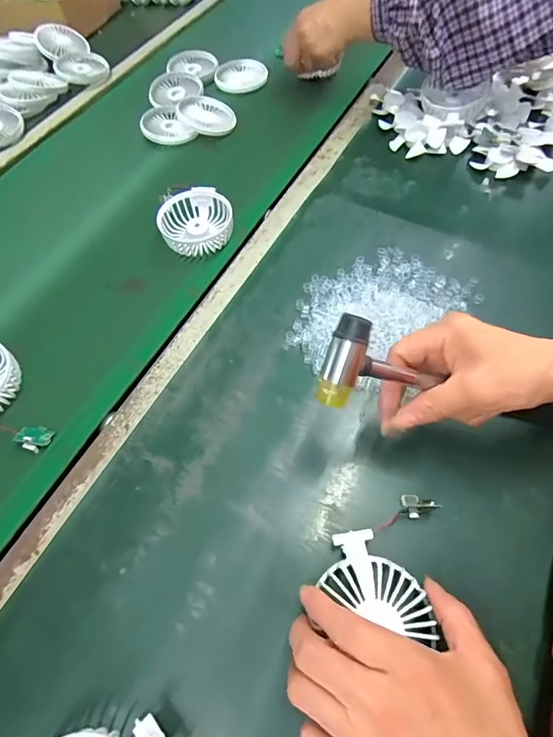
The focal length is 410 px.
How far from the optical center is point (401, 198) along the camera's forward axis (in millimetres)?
526

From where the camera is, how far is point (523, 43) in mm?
462

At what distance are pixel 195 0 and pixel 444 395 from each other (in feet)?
3.282

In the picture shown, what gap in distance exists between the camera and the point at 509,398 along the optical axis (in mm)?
268

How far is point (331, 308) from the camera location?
424 millimetres

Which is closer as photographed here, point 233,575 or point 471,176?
point 233,575

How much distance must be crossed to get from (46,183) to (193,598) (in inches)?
27.95

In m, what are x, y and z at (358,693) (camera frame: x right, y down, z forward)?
(0.045, 0.178, 0.224)

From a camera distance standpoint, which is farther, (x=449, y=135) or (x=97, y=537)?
(x=449, y=135)

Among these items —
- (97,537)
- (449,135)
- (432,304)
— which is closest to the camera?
(97,537)

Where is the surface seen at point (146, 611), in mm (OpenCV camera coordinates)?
(-97, 181, 307)

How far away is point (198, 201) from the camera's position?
1.708 ft

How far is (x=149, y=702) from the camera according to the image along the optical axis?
285mm

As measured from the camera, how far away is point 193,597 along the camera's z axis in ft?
1.022

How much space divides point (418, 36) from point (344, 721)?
2.212 feet

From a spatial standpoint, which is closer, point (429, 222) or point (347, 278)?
point (347, 278)

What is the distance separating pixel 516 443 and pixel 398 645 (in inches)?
8.50

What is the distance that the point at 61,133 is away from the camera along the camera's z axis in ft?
2.186

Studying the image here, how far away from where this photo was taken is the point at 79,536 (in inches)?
13.16

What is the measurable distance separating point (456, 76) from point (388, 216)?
0.722 ft

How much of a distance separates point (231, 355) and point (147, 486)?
147 millimetres

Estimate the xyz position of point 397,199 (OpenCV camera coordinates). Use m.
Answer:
(0.155, -0.217, 0.526)

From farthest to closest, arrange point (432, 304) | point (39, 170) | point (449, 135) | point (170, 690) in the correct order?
point (39, 170)
point (449, 135)
point (432, 304)
point (170, 690)
